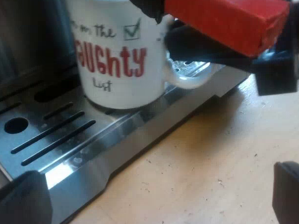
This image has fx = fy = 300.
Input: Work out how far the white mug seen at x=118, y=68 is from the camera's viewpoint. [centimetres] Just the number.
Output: 23.2
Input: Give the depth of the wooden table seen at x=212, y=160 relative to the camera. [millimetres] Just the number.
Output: 298
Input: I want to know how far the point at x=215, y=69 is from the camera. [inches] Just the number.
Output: 10.5
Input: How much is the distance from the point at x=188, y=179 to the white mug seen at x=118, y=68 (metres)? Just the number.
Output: 0.126
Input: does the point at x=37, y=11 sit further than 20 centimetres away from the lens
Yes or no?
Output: Yes.
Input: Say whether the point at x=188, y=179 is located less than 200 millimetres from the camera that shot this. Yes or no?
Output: No.
